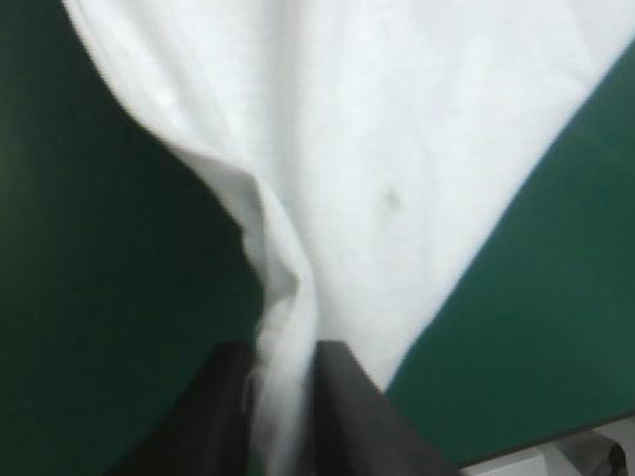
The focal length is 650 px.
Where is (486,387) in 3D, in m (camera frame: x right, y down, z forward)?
(0.051, 0.045, 0.203)

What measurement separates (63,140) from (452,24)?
3.79 inches

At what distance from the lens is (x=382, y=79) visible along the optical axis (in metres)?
0.14

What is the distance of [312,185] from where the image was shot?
5.58 inches

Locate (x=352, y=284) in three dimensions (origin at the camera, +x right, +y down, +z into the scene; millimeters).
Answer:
(8, 11, 151)

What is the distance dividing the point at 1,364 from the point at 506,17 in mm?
154

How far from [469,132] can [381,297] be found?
0.04 metres

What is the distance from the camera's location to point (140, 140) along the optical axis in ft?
0.51

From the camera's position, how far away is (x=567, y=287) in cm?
19.5

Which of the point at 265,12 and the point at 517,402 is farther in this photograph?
the point at 517,402

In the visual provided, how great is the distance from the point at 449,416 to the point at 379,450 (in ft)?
0.43

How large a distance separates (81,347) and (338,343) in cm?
8.9

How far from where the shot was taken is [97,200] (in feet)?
0.53

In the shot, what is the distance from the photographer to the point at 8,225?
0.532 feet

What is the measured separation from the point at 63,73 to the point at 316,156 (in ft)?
0.21

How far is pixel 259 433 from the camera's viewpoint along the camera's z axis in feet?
0.36

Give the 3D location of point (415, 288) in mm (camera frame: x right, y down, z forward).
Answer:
(24, 13, 163)

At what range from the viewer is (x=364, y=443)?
3.26 inches

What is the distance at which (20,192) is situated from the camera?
160 millimetres

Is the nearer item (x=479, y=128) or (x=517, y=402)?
(x=479, y=128)

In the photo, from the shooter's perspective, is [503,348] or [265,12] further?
[503,348]
